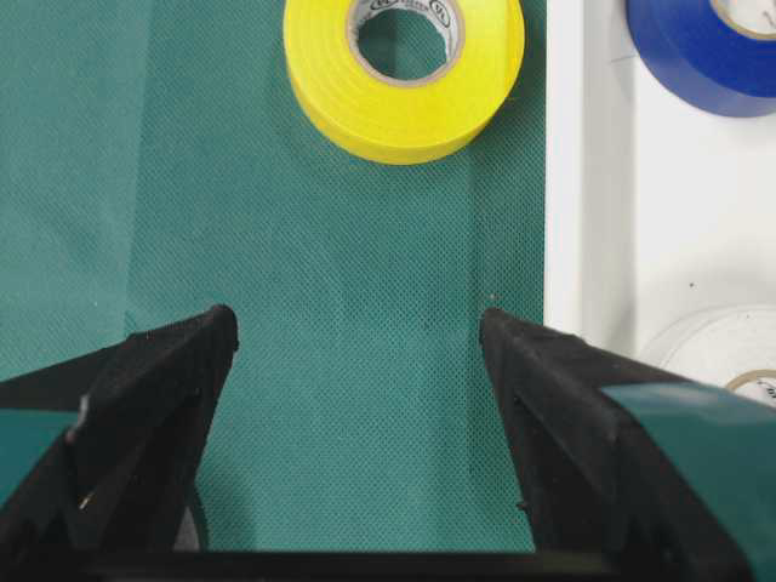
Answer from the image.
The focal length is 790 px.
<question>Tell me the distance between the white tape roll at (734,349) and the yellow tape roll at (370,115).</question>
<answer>13.0 cm.</answer>
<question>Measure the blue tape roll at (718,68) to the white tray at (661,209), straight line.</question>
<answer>4.6 cm.</answer>
